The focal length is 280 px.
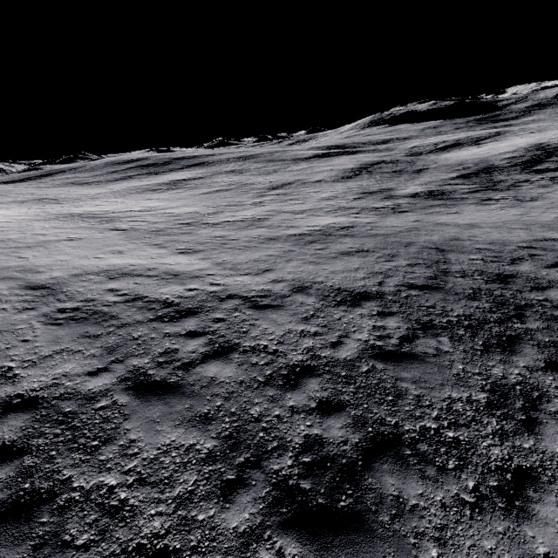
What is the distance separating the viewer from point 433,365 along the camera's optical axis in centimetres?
694

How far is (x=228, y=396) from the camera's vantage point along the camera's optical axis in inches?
239

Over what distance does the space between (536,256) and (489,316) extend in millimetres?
5964

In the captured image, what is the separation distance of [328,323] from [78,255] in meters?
11.7

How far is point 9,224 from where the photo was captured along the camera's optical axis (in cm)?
1855

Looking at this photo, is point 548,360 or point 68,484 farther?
point 548,360

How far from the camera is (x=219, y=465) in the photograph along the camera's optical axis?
191 inches

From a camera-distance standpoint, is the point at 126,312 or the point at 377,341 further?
the point at 126,312

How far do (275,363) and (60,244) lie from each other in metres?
13.6

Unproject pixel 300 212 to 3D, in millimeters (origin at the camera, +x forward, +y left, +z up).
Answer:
(20688, -1584, 4946)

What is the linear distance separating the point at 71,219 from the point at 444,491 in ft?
84.3

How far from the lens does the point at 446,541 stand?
159 inches

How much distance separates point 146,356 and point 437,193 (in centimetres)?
2501

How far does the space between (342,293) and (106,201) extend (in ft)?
103

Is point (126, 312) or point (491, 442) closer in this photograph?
point (491, 442)

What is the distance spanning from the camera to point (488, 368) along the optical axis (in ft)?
22.4

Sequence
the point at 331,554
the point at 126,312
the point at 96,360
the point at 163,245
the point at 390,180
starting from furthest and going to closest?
the point at 390,180, the point at 163,245, the point at 126,312, the point at 96,360, the point at 331,554

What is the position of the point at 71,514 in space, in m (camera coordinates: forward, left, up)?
(4.12, 3.06, -3.48)

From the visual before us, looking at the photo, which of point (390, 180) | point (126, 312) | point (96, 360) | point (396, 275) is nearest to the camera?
point (96, 360)

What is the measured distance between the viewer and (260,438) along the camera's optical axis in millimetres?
5289

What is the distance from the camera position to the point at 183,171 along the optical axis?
5919 centimetres

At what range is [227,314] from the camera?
348 inches

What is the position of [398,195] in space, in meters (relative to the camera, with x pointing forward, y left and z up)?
(23.23, -9.98, 6.93)
